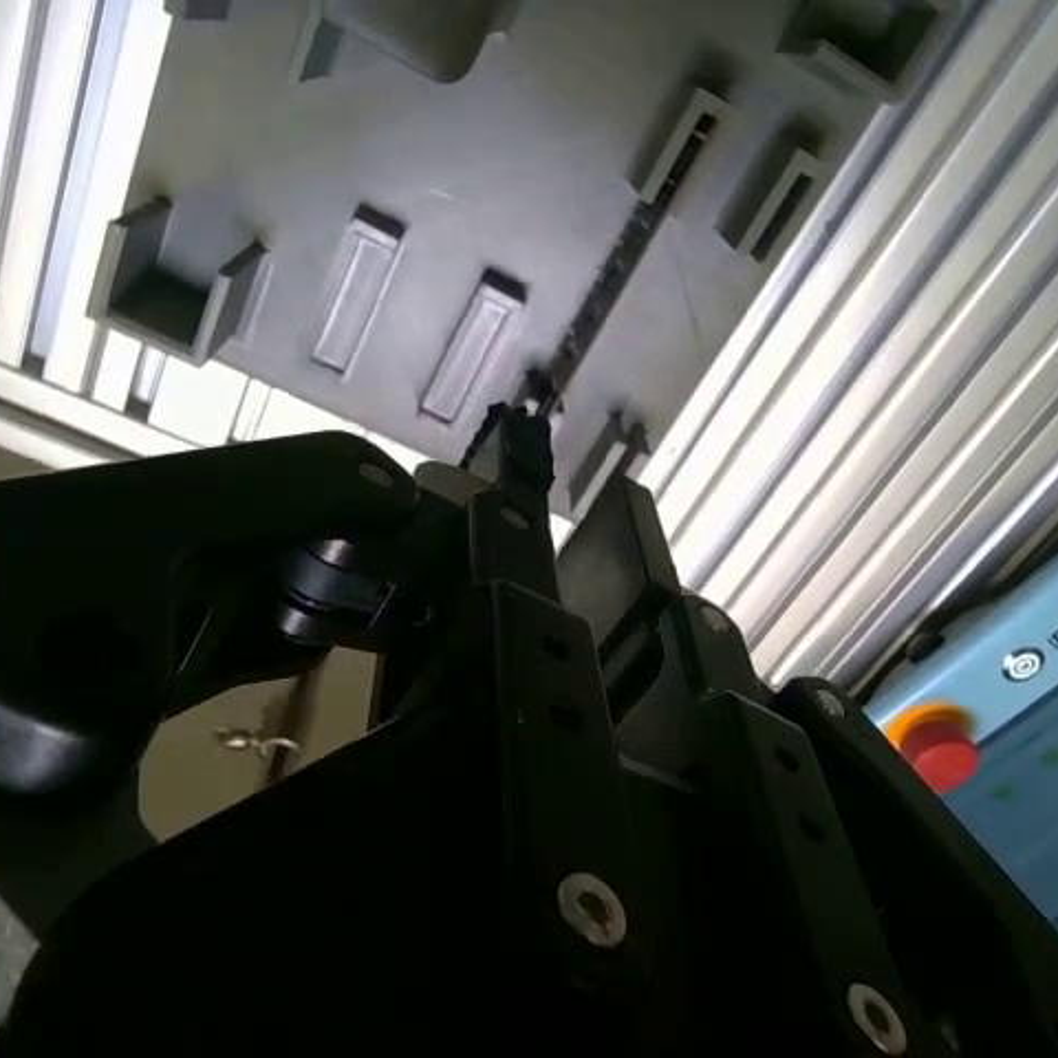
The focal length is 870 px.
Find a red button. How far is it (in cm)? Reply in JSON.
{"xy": [940, 750], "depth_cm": 35.3}
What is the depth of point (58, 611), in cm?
7.0
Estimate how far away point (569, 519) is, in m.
0.355
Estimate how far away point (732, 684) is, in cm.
10.8
